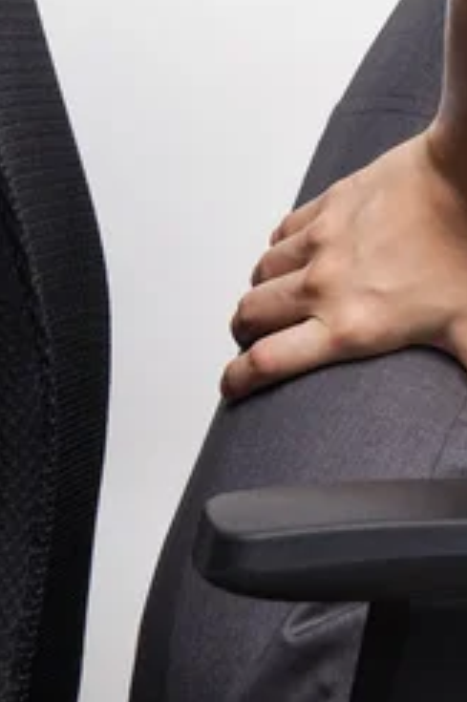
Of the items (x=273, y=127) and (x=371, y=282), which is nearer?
(x=371, y=282)

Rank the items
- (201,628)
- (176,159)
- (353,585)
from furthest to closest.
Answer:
(176,159) > (201,628) > (353,585)

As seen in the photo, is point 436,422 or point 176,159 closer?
point 436,422

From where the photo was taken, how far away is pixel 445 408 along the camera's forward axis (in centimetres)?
70

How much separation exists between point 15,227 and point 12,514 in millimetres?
84

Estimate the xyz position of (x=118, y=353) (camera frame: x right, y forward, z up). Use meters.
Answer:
(-0.09, 1.60, 0.00)

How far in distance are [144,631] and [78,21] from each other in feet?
3.01

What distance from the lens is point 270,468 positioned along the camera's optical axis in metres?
0.70

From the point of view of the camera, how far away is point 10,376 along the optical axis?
0.56 m

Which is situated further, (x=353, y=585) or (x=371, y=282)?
(x=371, y=282)

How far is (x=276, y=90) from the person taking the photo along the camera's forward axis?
160 centimetres

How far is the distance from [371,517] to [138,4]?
3.76 ft

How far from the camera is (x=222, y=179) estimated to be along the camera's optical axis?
160 centimetres

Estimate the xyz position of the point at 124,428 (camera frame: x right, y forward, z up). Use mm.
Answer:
(-87, 1607, -62)

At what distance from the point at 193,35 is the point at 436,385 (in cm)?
93

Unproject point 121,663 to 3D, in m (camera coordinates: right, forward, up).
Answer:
(-0.09, 1.62, -0.25)

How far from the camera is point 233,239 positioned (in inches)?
63.0

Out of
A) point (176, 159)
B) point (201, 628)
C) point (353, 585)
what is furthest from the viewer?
point (176, 159)

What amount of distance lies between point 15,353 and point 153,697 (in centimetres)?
19

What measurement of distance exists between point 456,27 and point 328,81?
3.04ft

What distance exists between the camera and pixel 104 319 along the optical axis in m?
0.81

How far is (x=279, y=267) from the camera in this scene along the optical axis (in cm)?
81

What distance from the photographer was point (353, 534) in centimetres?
48
